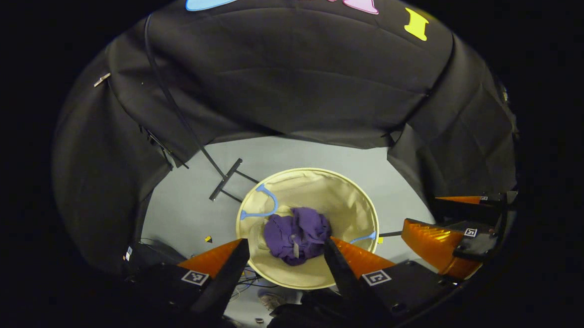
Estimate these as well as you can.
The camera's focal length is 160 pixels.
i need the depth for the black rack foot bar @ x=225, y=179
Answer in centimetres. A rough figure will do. 93 cm.
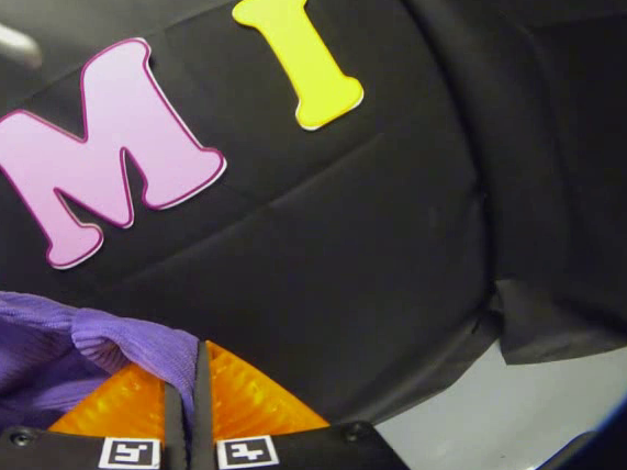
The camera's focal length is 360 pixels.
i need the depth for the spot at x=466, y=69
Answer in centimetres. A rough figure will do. 68 cm.
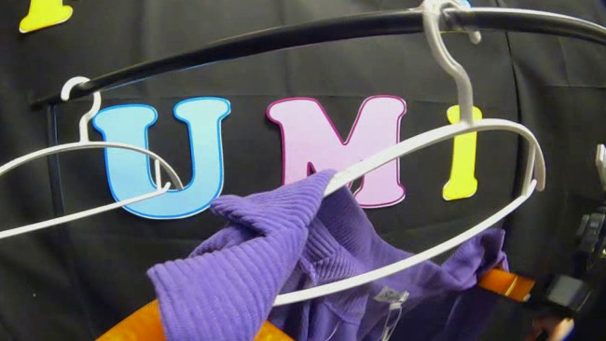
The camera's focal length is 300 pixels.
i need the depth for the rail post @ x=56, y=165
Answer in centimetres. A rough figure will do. 33 cm.
